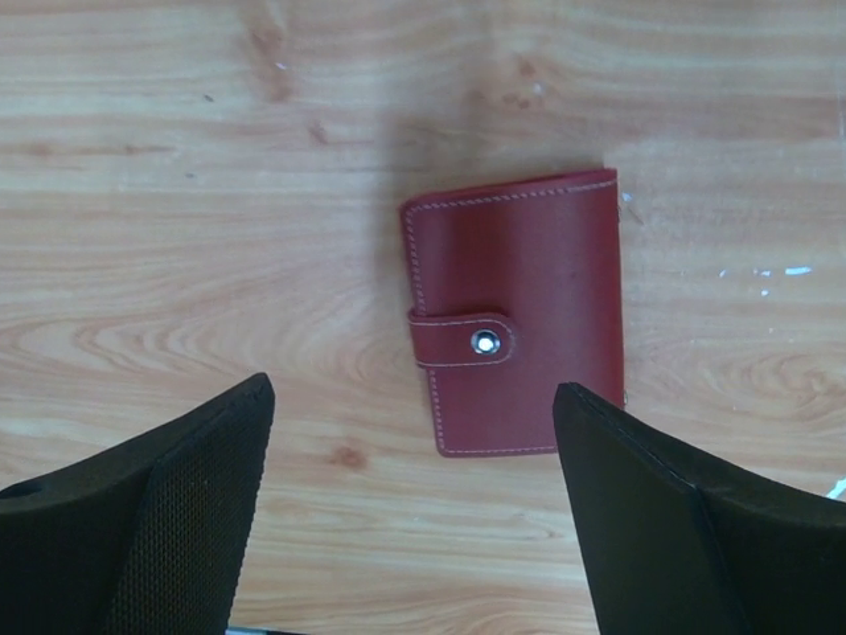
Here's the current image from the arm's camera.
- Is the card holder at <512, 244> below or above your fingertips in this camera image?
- The card holder at <512, 244> appears above the fingertips in the camera image.
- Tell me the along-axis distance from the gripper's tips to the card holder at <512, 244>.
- The card holder at <512, 244>: 0.068 m.
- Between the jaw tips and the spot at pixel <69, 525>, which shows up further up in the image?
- In the image, the jaw tips appear further up.
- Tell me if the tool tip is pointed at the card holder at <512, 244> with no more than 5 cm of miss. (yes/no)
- yes
